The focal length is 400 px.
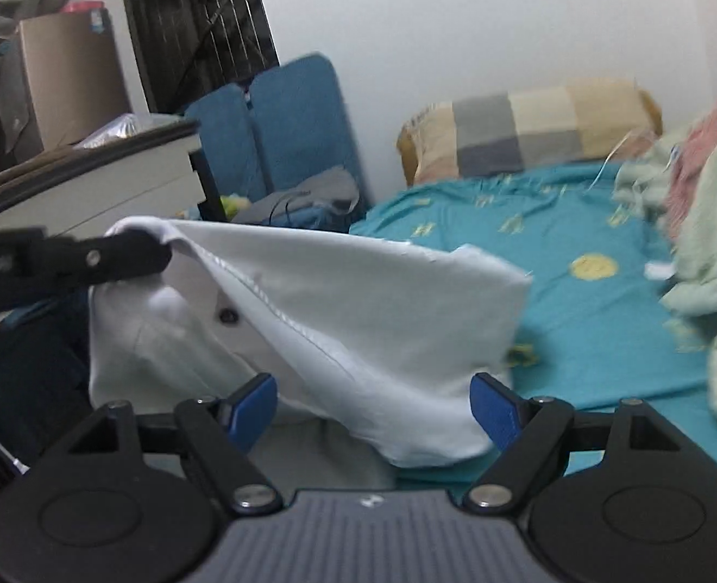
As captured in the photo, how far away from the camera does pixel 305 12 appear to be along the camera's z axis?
1251mm

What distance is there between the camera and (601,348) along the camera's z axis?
0.340 metres

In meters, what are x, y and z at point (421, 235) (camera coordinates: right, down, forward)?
(0.119, -0.106, 0.756)

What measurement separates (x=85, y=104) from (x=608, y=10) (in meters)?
2.258

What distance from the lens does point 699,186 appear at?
0.334 meters

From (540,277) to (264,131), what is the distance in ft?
4.277

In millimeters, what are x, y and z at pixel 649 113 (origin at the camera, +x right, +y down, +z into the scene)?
(816, -501, 843)

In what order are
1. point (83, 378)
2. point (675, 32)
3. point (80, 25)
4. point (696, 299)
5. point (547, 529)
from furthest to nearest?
1. point (80, 25)
2. point (83, 378)
3. point (675, 32)
4. point (696, 299)
5. point (547, 529)

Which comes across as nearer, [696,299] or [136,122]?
[696,299]

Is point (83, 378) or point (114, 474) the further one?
point (83, 378)

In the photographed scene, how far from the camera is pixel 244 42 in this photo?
4.825 feet

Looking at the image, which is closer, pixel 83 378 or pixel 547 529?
pixel 547 529

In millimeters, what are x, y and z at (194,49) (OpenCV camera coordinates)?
(-789, -1133, 1553)

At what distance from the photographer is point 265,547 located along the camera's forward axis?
0.045m

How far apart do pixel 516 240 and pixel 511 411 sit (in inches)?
22.38

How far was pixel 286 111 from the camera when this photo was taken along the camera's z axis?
55.95 inches

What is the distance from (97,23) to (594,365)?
2479mm

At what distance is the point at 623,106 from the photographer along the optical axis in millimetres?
844

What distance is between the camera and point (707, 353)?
28.7 cm

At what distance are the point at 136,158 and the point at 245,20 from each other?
1.130 m

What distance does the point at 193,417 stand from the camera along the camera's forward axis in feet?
0.279

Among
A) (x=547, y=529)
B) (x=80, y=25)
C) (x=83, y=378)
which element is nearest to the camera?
(x=547, y=529)

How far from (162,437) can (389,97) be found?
1.423 metres
